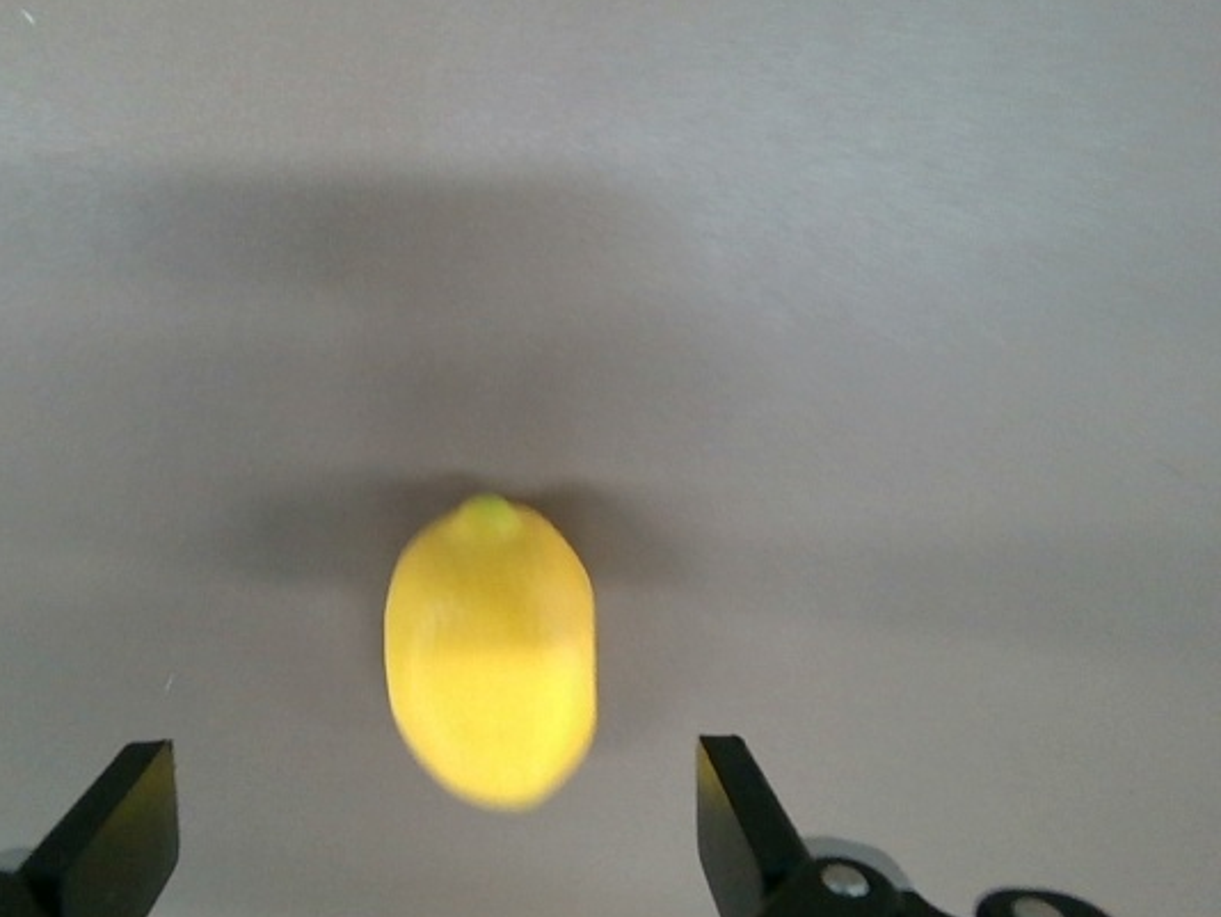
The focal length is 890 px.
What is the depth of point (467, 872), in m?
0.311
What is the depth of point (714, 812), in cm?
13.5
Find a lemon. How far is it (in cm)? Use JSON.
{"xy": [492, 609], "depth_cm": 22.6}
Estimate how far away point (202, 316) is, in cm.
27.3
